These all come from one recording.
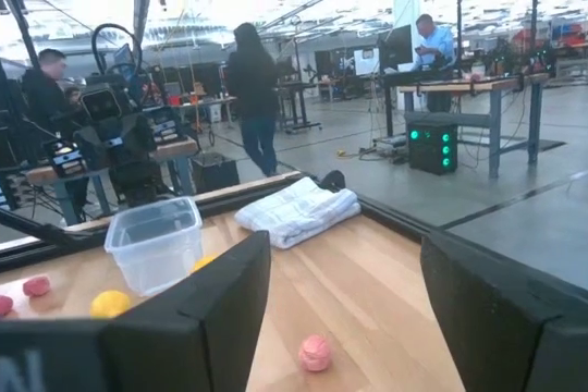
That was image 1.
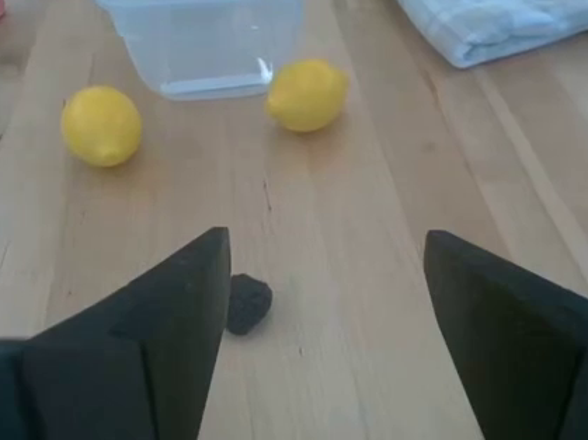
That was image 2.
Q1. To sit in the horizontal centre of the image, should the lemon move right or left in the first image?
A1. right

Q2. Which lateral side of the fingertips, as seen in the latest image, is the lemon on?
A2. left

